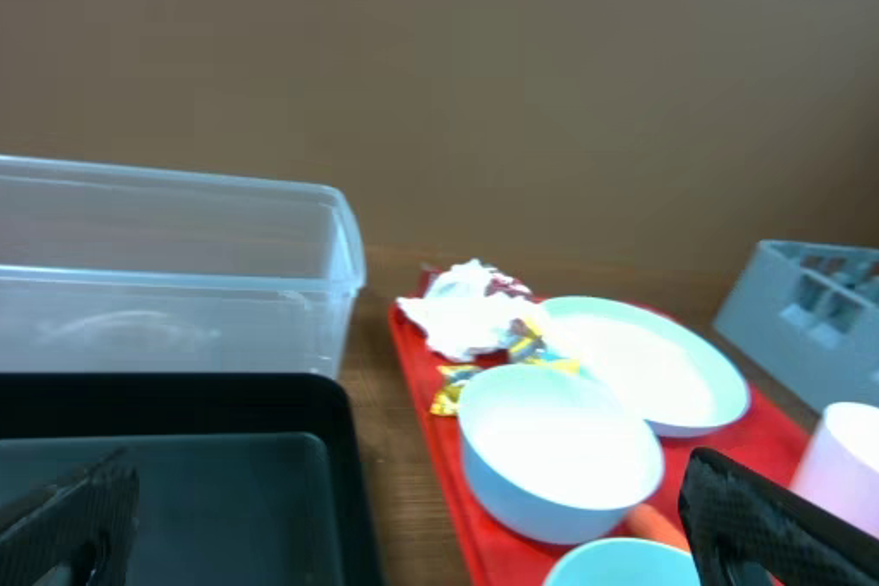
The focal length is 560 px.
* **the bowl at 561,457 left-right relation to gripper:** right
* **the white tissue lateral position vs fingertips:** right by 4 centimetres
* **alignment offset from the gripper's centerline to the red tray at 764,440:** right by 27 centimetres; down by 23 centimetres
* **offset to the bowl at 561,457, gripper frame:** right by 9 centimetres; down by 19 centimetres; forward by 20 centimetres
